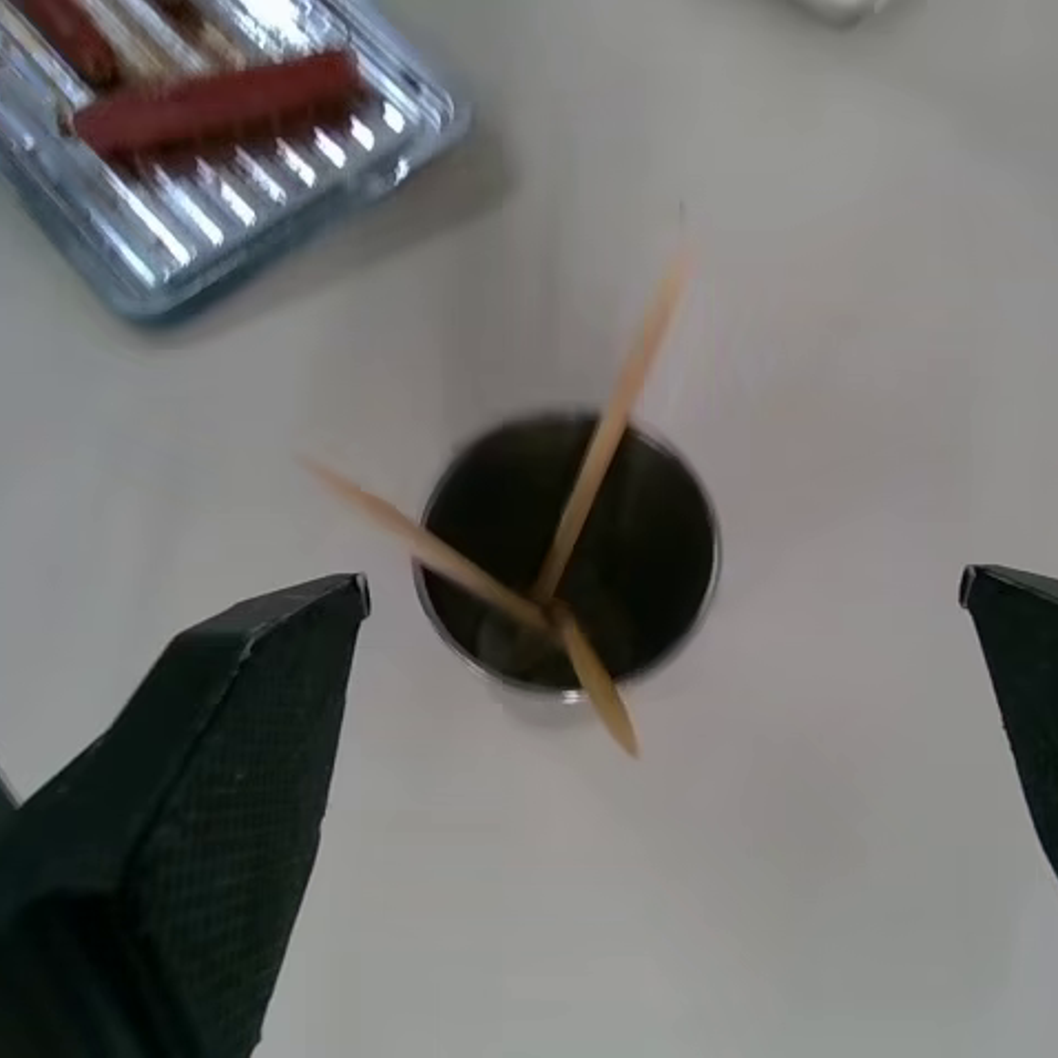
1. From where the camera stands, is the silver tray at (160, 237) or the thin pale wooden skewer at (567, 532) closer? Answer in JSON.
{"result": "thin pale wooden skewer"}
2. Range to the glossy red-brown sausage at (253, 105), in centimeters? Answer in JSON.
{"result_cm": 31.5}
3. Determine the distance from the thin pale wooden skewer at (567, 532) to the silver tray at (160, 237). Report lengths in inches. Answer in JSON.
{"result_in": 8.4}
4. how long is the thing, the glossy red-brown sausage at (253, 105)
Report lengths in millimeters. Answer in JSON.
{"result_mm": 101}
